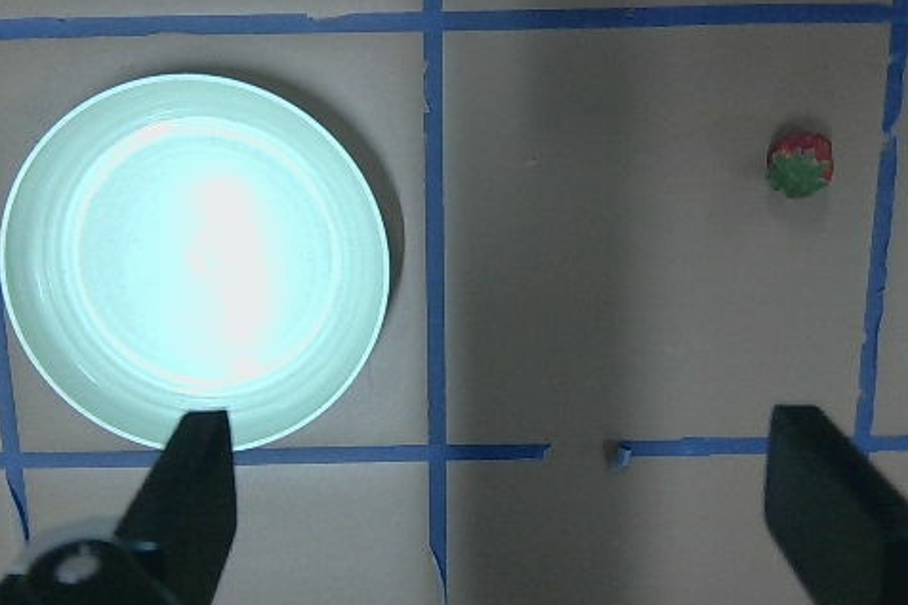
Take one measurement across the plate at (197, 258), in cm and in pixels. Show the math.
Physical span ≈ 19.7 cm
Edges: (0, 256), (387, 265)
Span in the image = √((387 - 0)² + (265 - 256)²) = 387 px
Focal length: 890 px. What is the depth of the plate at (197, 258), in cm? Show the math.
Depth = focal length · physical span / span in the image = 890 · 19.7 / 387 = 45.3 cm
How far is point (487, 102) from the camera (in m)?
0.461
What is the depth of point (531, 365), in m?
0.490
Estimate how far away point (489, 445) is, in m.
0.500
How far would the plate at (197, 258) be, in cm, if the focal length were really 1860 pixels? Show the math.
Depth = focal length · physical span / span in the image = 1860 · 19.7 / 387 = 94.7 cm
